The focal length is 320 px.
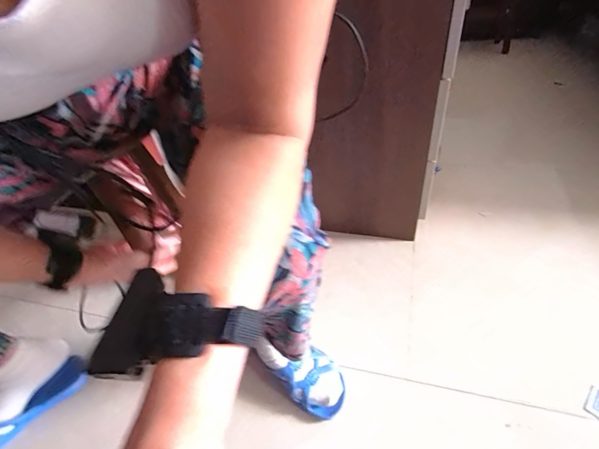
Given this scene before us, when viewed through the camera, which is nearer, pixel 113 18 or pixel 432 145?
pixel 113 18

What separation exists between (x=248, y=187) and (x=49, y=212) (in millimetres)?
351

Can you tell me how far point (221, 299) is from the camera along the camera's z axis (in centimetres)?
19.7

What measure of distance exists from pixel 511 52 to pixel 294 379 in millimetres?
2141

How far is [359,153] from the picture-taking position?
0.780m

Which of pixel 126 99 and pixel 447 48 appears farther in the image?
pixel 447 48

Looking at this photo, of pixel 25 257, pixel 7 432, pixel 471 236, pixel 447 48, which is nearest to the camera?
pixel 25 257

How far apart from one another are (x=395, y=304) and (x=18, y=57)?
73.7 cm

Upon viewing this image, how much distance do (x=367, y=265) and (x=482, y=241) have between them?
13.49 inches

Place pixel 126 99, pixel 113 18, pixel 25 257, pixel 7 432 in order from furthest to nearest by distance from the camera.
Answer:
pixel 7 432 > pixel 25 257 > pixel 126 99 > pixel 113 18

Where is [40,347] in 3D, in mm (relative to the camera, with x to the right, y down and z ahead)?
(-506, 242, 659)

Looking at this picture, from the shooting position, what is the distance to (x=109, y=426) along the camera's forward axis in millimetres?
627

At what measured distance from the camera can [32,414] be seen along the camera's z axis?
0.648 m

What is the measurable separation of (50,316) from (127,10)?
1.055 metres

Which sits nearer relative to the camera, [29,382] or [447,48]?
[447,48]

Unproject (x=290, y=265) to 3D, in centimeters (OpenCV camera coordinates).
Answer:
(-0.8, 3.7, 29.1)

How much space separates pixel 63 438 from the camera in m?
0.624

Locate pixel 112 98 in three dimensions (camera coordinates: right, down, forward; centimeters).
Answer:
(-18.6, -12.5, 33.4)

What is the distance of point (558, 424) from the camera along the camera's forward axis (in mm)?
524

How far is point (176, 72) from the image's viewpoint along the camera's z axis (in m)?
0.335

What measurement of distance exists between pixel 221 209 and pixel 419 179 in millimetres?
639

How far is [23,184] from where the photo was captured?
40.5 cm

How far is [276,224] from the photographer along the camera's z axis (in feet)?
0.732
